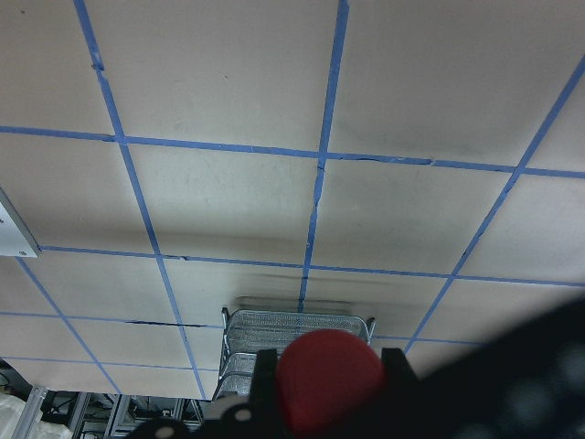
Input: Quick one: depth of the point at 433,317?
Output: Around 80.0 cm.
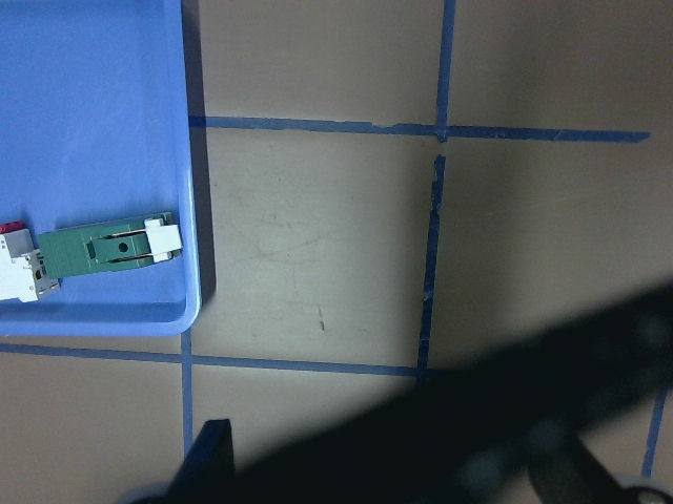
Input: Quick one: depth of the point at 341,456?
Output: Around 51.8 cm.
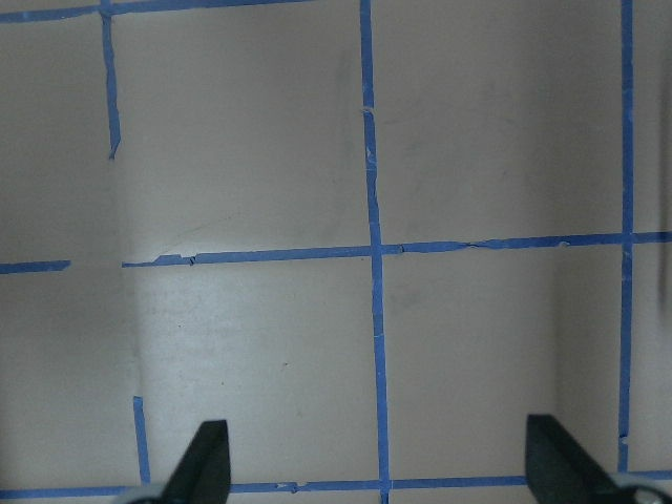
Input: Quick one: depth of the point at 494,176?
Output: Around 45.9 cm.
